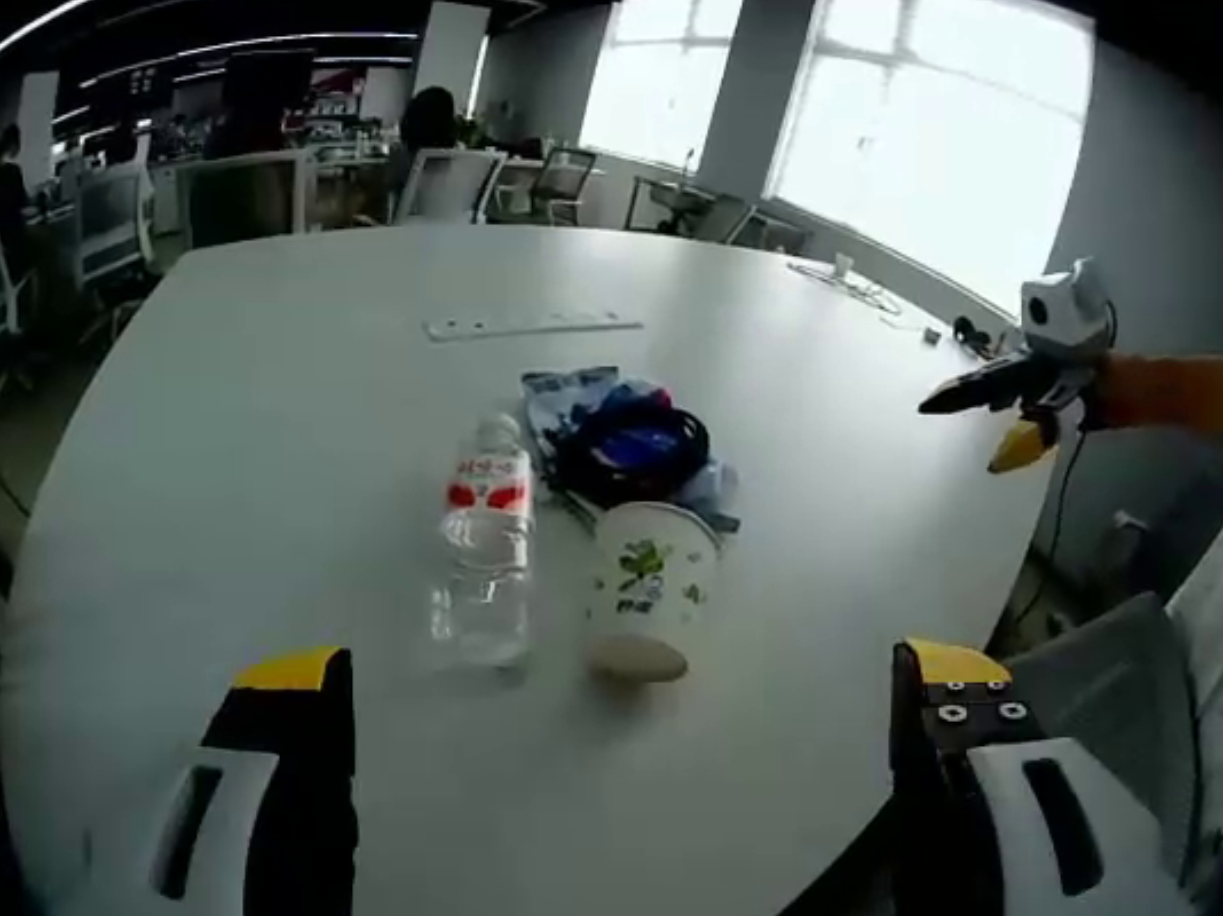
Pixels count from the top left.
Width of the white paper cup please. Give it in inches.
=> 2.6 inches
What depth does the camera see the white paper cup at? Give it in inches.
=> 9.7 inches
